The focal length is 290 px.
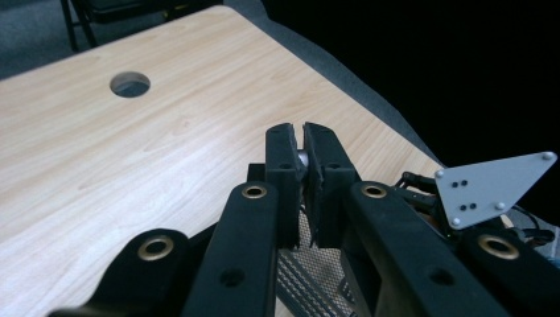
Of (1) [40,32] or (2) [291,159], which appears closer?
(2) [291,159]

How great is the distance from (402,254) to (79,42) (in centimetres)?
160.4

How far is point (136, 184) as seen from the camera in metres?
0.313

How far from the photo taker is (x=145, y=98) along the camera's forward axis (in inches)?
14.88

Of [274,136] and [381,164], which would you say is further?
[381,164]

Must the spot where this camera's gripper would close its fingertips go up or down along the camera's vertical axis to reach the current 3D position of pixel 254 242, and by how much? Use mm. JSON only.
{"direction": "down", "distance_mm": 22}

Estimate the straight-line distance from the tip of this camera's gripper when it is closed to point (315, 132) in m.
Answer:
0.011

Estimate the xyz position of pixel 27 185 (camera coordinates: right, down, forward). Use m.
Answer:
(-0.256, 0.027, 0.288)

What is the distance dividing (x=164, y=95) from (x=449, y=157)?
105.0 cm

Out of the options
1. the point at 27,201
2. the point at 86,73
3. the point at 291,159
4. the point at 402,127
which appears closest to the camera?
the point at 291,159

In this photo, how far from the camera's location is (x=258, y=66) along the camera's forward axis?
0.459 metres

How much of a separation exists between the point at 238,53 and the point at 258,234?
0.451 meters

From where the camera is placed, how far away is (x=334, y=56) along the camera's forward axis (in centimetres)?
126.7

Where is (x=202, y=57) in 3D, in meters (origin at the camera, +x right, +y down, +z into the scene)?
(-0.120, -0.157, 0.444)

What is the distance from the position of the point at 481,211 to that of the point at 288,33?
1.346 metres

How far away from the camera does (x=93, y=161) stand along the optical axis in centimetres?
31.6

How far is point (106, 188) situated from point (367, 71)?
1.086m

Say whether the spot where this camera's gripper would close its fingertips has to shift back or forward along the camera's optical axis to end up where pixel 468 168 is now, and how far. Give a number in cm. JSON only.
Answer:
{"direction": "forward", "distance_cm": 13.5}

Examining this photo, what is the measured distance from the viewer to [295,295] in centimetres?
28.4

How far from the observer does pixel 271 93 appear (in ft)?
1.424

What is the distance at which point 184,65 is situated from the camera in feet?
1.398

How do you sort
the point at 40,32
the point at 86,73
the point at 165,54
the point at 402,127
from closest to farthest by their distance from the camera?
the point at 86,73
the point at 165,54
the point at 402,127
the point at 40,32

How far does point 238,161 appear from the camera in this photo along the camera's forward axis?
357mm

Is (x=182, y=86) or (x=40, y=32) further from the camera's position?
(x=40, y=32)

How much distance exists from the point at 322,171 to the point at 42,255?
0.298 metres

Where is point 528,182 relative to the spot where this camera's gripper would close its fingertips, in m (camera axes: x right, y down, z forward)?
(0.188, 0.023, 0.112)

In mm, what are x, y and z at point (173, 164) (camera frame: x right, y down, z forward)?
(-125, 7, 336)
